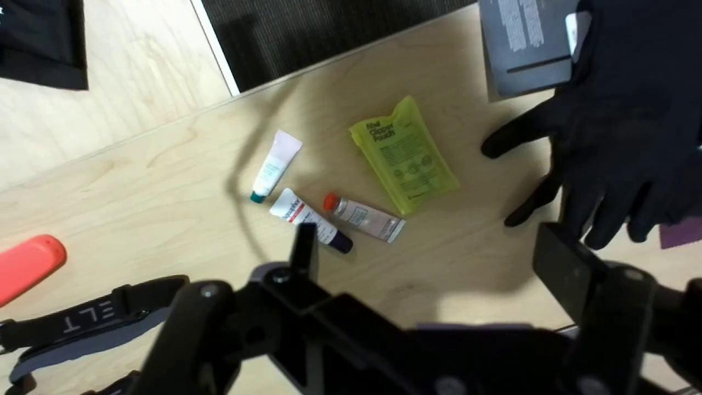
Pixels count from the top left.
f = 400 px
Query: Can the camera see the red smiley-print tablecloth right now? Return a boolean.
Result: false
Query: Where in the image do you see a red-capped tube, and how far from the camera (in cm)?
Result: (365, 217), 38 centimeters
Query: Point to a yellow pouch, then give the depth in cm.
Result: (406, 156), 36 centimeters
